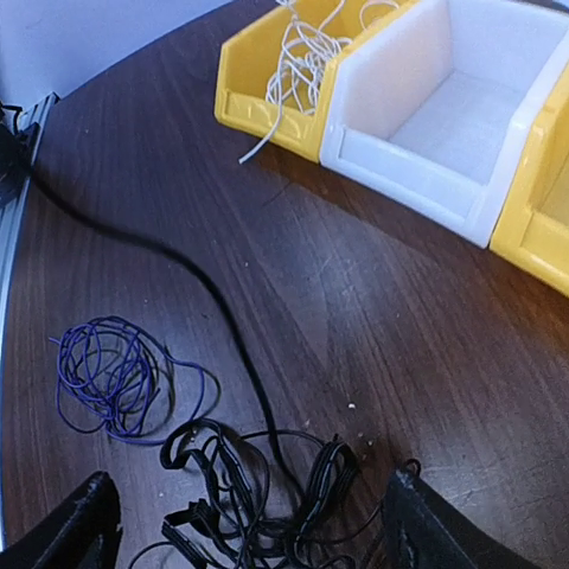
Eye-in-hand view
In the pointing direction, the distance still to close between the jaws and the white plastic bin near (438, 100) is 24.9 centimeters.
The in-plane displacement between the gripper axis and the yellow plastic bin near (556, 230) amounts to 14.3 centimeters right and 4.9 centimeters up.
The camera sees the yellow plastic bin near (556, 230) at a depth of 14.8 centimeters.
Taken left-right from the claw, the white plastic bin near (438, 100) is located 15.2 centimeters right.
Judging by the wrist camera, the tool tip reaches alignment with the white plastic bin near (438, 100) by moving up.
